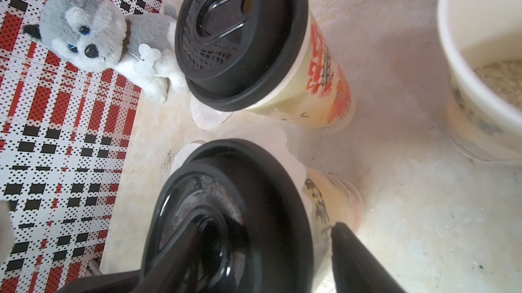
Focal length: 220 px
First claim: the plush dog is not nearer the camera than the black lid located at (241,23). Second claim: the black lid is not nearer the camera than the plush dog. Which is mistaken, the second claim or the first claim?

the second claim

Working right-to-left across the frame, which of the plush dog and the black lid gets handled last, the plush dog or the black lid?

the plush dog

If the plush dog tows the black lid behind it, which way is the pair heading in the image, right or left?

left

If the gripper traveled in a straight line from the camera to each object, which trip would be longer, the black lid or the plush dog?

the plush dog

